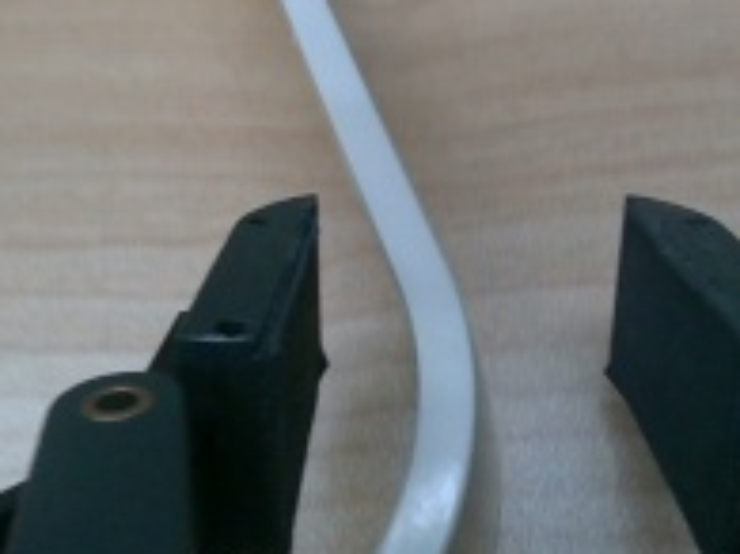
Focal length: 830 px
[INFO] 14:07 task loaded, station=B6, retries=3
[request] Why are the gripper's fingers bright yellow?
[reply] The gripper's fingers aren't yellow; they are black.
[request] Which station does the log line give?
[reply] Station B6
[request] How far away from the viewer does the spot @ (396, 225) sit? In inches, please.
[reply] 3.9
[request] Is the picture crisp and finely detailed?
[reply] No, the picture looks rather soft and low in resolution.
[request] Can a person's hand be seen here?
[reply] No, there isn't one.
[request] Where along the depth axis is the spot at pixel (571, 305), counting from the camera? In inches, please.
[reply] 4.9
